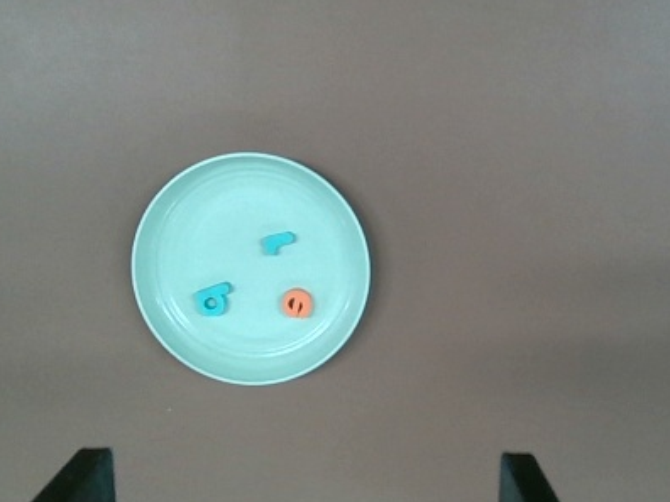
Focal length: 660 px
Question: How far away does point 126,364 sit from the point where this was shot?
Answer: 599 millimeters

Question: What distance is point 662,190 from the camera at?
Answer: 546 millimeters

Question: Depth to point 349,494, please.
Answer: 613 millimeters

